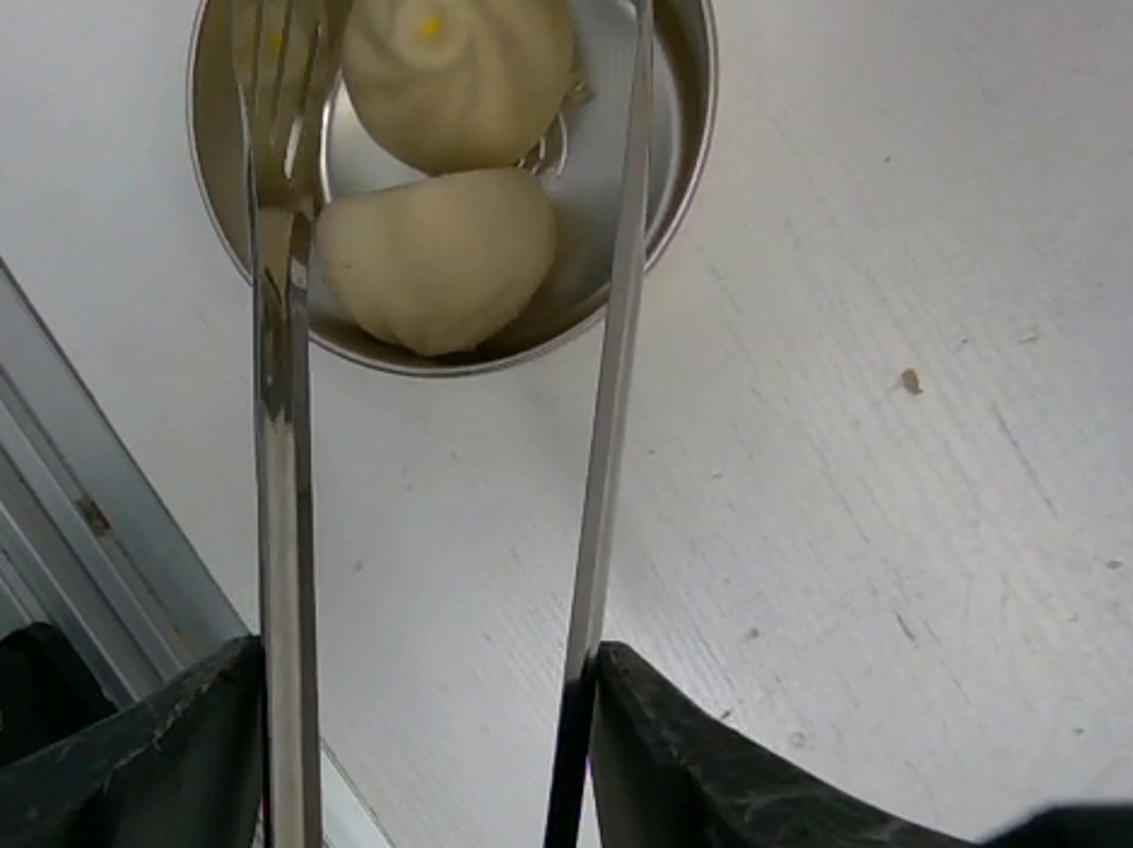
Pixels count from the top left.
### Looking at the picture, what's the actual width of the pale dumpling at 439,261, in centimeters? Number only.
3.8

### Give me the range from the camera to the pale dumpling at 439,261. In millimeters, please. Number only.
210

